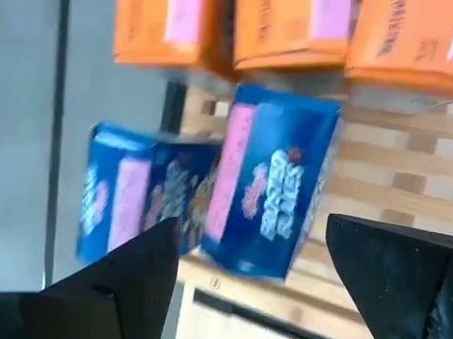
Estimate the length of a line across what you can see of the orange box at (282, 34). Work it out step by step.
Actual size ~ 4.2 cm
Endpoints: (236, 34), (348, 34)
Size in the image = 348 - 236 = 112 px
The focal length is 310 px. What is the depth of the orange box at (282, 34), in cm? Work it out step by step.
Depth = focal length * actual size / size in the image = 310 * 4.2 / 112 = 11.6 cm
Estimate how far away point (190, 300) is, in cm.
32.7
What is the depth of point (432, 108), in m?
0.202
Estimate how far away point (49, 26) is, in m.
1.633
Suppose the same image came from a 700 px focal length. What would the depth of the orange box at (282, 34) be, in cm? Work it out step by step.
Depth = focal length * actual size / size in the image = 700 * 4.2 / 112 = 26.2 cm
